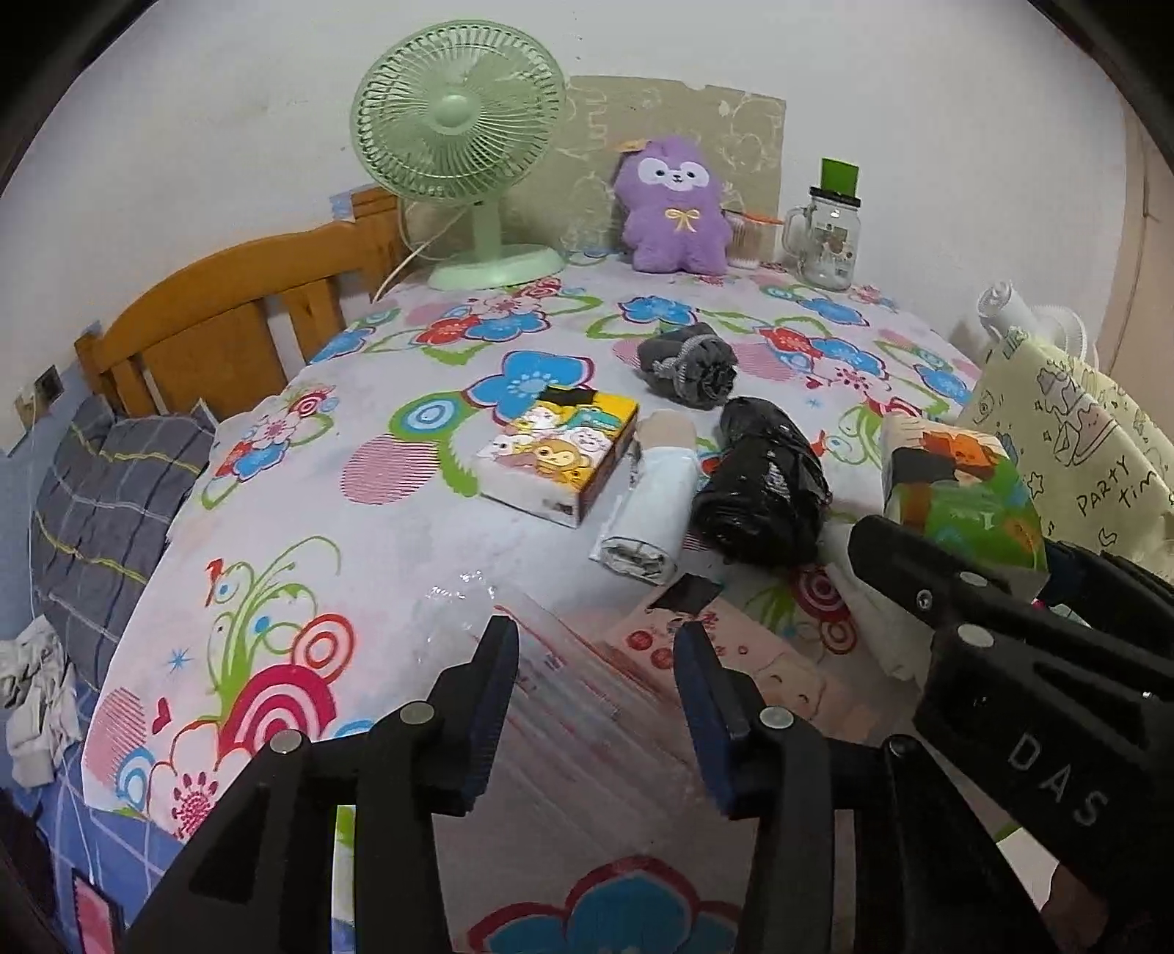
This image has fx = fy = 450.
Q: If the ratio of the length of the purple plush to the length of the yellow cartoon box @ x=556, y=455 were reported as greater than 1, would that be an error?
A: No
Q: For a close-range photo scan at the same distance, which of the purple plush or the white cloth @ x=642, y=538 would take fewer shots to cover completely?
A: The white cloth
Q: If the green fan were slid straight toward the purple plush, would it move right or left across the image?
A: Right
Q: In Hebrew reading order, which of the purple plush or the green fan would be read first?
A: The purple plush
